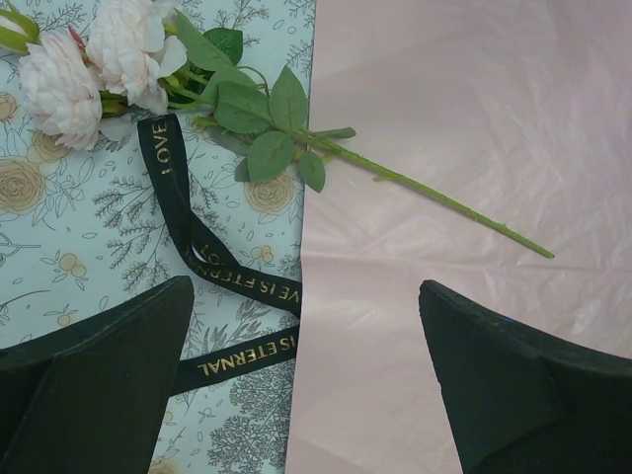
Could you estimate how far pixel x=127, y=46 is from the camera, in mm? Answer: 233 mm.
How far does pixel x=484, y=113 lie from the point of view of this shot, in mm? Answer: 344 mm.
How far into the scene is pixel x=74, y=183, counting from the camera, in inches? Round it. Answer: 11 in.
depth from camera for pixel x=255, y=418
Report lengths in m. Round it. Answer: 0.31 m.
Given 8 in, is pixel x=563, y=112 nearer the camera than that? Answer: Nope.
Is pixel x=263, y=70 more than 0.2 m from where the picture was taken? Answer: Yep.
